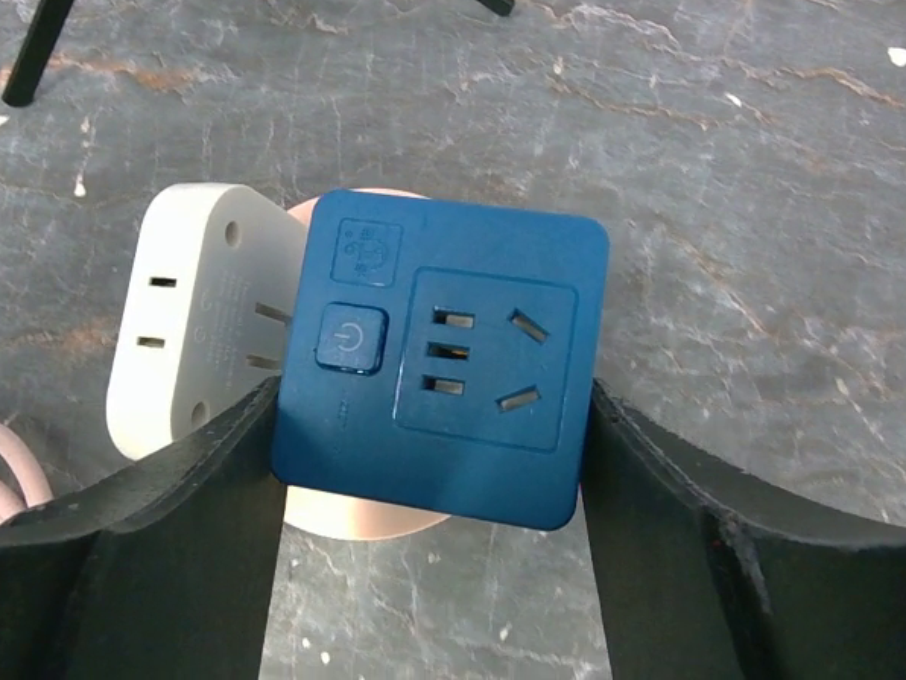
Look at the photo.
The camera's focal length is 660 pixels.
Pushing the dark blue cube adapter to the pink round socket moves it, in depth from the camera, farther
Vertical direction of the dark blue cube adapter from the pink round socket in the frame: up
